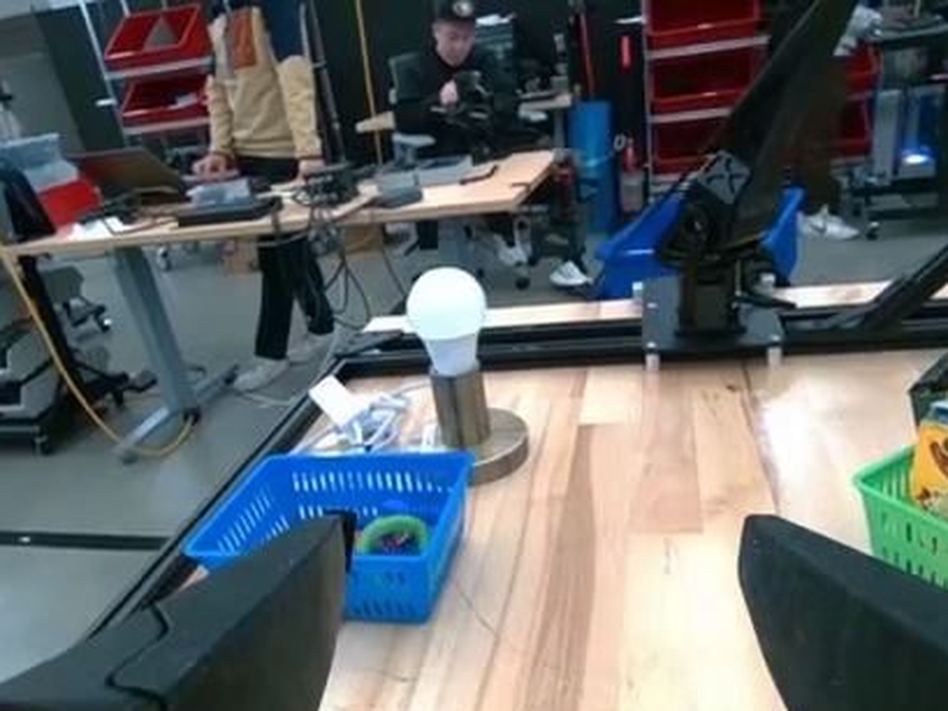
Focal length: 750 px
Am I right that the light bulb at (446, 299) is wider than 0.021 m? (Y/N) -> Y
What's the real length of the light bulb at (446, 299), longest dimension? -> around 0.077 m
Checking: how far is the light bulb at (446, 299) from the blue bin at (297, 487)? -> around 0.168 m
